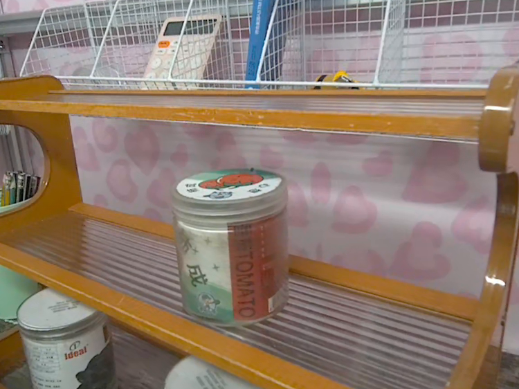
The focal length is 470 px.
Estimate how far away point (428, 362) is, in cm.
28.1
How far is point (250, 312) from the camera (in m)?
0.33
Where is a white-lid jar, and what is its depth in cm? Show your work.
Pixel: (232, 229)
Edge pixels: (176, 247), (288, 246)
Apparent size = √((288 - 176)² + (247 - 246)²) = 112 px
True size ≈ 7.8 cm
Depth = focal length × true size / apparent size = 470 × 7.8 / 112 = 32.7 cm
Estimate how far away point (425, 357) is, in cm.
28.4
